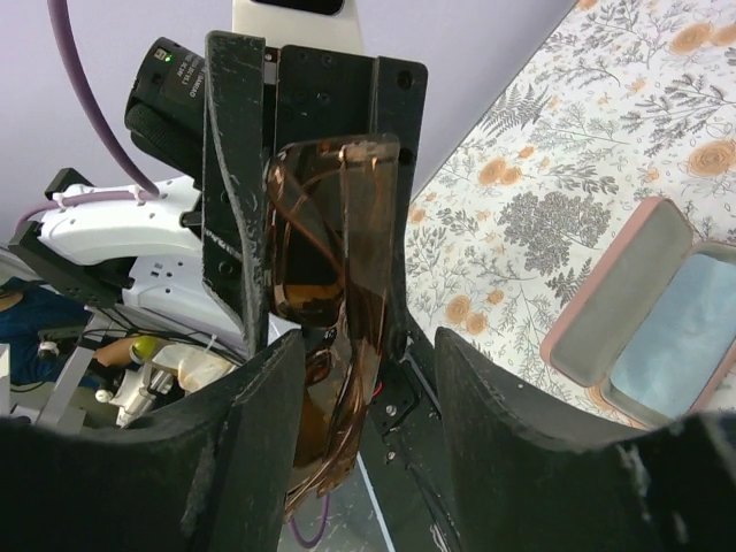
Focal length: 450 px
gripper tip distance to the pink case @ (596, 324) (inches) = 11.3
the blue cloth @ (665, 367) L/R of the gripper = right
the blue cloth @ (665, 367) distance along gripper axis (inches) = 3.9
